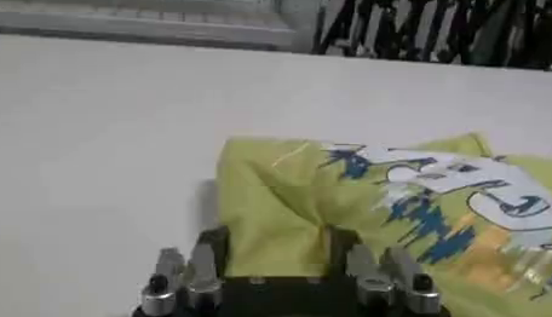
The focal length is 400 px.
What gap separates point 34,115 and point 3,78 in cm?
10.7

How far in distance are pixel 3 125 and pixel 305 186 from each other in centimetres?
25.3

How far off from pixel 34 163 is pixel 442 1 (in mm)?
1297

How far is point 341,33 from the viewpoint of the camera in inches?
52.84

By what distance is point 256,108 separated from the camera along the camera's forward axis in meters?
0.42

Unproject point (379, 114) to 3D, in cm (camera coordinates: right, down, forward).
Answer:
(11.4, -4.9, 44.8)

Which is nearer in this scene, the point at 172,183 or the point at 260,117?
the point at 172,183

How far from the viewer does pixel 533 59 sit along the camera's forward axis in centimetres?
133.1

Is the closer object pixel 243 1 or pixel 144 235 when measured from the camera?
pixel 144 235

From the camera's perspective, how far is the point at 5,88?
37.5 centimetres

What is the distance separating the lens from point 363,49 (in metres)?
1.18

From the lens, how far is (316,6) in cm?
93.7

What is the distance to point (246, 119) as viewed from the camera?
39.1 centimetres

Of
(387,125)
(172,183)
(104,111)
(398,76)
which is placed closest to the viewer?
(172,183)

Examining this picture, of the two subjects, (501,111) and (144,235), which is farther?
(501,111)

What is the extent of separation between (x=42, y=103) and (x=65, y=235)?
195 mm

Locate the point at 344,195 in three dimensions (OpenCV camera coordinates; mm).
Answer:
(43, 23, 257)

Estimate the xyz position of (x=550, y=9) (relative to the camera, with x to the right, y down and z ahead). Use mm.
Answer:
(912, -499, 1353)

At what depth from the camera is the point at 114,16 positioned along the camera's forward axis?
968 mm

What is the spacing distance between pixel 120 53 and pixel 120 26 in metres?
0.49

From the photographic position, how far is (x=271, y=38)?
1.01 meters

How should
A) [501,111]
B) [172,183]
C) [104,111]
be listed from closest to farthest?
1. [172,183]
2. [104,111]
3. [501,111]

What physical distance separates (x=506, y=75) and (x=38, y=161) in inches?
27.18
